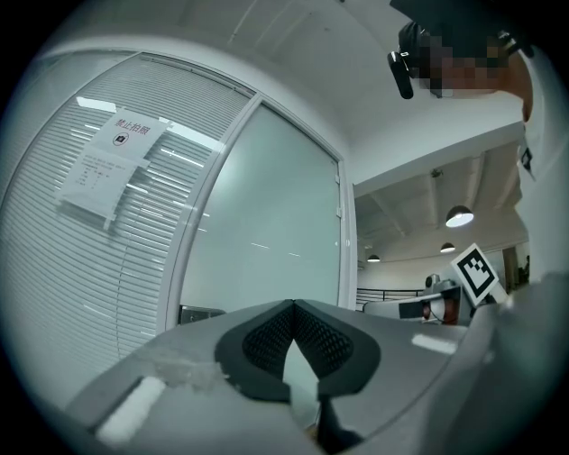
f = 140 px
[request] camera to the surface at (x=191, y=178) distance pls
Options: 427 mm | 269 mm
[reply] 427 mm
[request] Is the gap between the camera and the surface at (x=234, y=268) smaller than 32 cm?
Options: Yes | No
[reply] No
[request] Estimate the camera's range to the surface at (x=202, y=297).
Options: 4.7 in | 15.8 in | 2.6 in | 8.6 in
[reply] 15.8 in
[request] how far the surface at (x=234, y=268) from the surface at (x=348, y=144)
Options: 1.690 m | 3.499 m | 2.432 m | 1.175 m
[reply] 1.690 m
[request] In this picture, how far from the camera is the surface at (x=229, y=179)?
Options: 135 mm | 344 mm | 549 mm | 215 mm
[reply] 549 mm
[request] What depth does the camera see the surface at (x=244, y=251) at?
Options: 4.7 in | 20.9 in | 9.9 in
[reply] 20.9 in
